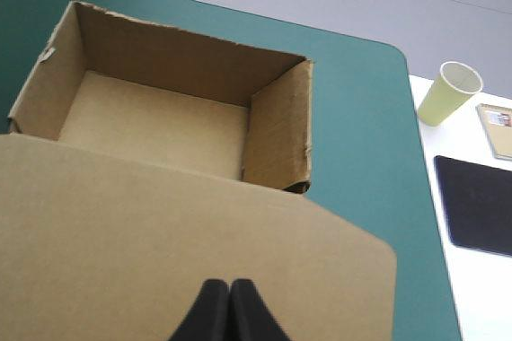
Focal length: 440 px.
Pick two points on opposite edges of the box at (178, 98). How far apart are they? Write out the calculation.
Actual size ≈ 28.1 cm
Endpoints: (35, 64), (310, 131)
Size in the image = sqrt((310 - 35)^2 + (131 - 64)^2) = 283 px
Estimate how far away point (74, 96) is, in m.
0.551
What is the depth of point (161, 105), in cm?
57.7
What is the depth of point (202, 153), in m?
0.552
